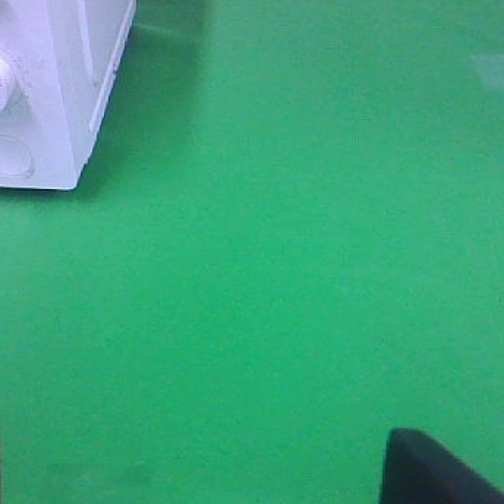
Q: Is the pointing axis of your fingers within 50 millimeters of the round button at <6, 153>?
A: nope
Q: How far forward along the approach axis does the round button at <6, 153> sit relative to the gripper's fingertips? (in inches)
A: 16.0 inches or so.
